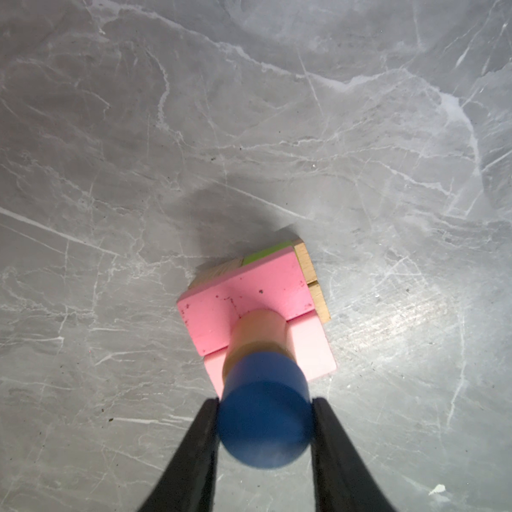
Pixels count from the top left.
The real-world width of the blue cylinder at pixel (266, 413) is close to 2.8 centimeters.
Judging by eye, the tan cylinder at pixel (260, 329) is 11.4 centimeters from the camera.
